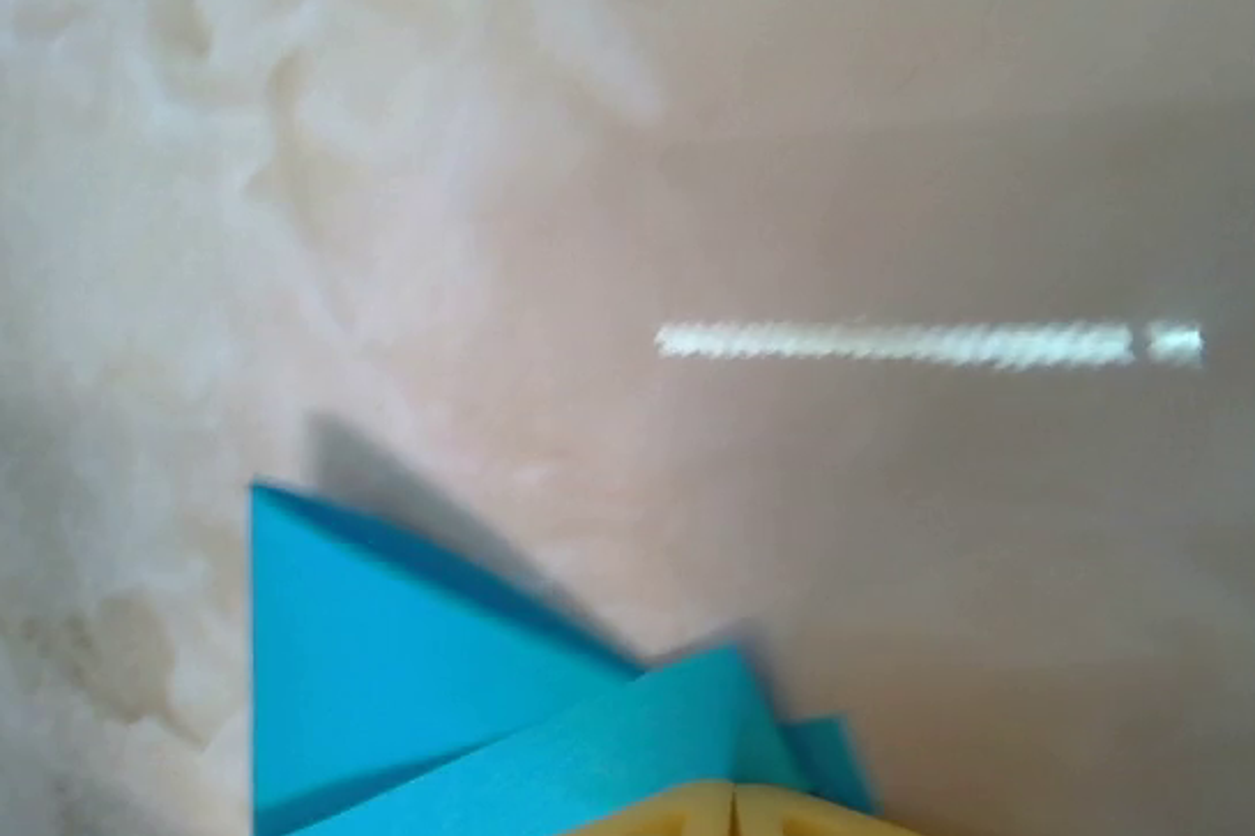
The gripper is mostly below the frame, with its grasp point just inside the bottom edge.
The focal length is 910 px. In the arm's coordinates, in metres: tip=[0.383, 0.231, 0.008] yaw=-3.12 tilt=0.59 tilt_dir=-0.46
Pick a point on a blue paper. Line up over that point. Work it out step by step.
Blue paper: at (694, 722)
Going straight down, the gripper lands at: (751, 814)
Offset right in the image ~ -0.005 m
Offset up in the image ~ 0.010 m
Image right, in the arm's axes = (cos(yaw), sin(yaw)) = (cos(-3.12), sin(-3.12)) = (-1.000, -0.022)
Image up, in the arm's axes = (-sin(yaw), cos(yaw)) = (0.022, -1.000)
Move = offset right * image right + offset up * image up = -0.005 * (-1.000, -0.022) + 0.010 * (0.022, -1.000) = (0.005, -0.010) m
Goal = tip + move = (0.383, 0.231) + (0.005, -0.010) = (0.388, 0.221) m
Length of the move = sqrt(0.005**2 + (-0.010)**2) = 0.011 m
Already lined up (within 0.02 m)? 0.011 < 0.02, so yes
